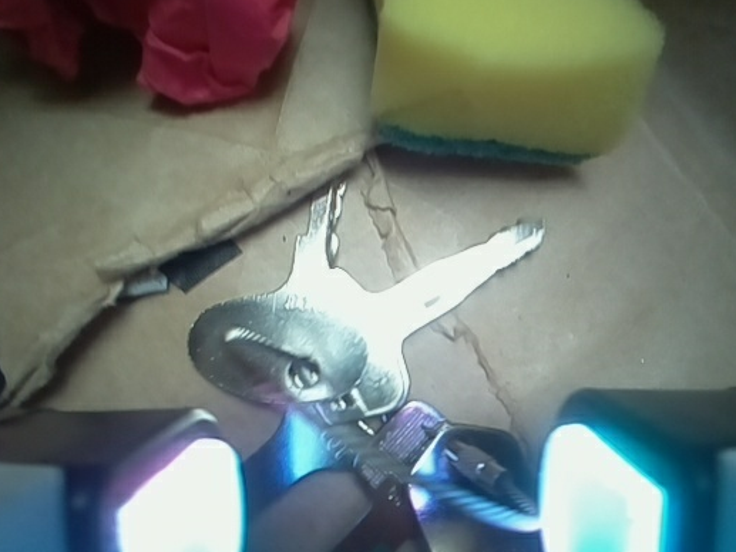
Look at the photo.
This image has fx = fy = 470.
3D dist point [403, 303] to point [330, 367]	0.019 metres.
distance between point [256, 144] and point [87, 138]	0.034 metres.
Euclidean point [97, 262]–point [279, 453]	0.049 metres.
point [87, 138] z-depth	0.092 metres.
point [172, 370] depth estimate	0.086 metres.
